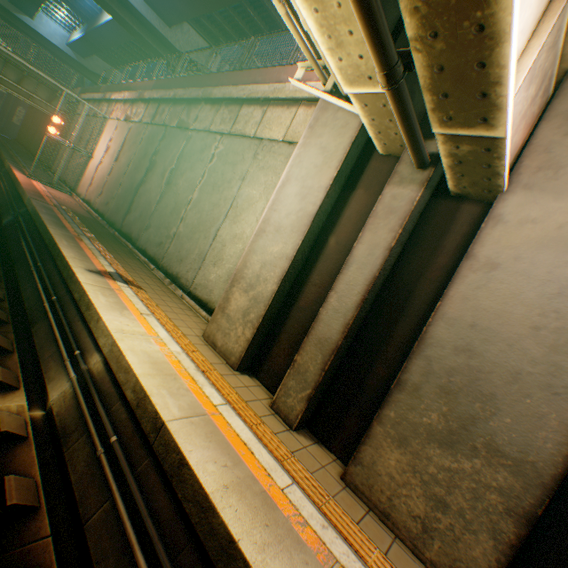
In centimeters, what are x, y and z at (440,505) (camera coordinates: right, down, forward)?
(170, 240, 308)

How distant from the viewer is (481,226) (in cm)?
348

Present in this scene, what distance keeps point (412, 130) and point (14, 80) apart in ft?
97.7

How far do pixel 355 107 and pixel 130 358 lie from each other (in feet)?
15.7

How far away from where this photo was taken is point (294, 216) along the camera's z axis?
527 centimetres

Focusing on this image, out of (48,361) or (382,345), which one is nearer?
(382,345)

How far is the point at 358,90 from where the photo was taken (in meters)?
3.64

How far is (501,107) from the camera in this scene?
90.7 inches

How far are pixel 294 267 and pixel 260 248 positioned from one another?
86 cm

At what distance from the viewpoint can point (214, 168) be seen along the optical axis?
343 inches

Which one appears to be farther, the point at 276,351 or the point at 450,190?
the point at 276,351

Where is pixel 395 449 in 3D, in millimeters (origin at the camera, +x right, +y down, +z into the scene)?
(1355, 2014, 3455)

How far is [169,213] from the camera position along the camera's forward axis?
9.65 metres

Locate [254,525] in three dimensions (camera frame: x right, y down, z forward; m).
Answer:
(-0.27, 2.16, 2.54)

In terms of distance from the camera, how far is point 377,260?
4.13 meters

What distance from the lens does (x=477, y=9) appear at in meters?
1.74

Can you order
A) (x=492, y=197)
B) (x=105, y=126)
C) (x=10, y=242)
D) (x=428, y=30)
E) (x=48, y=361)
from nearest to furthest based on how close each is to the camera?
(x=428, y=30) → (x=492, y=197) → (x=48, y=361) → (x=10, y=242) → (x=105, y=126)

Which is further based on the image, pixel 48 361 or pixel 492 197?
pixel 48 361

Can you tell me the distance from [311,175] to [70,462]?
5.55m

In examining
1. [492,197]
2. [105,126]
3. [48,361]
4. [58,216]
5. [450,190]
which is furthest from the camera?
[105,126]

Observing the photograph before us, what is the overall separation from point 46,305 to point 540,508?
8.09 m

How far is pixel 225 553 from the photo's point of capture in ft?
7.78

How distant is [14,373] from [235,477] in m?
3.92
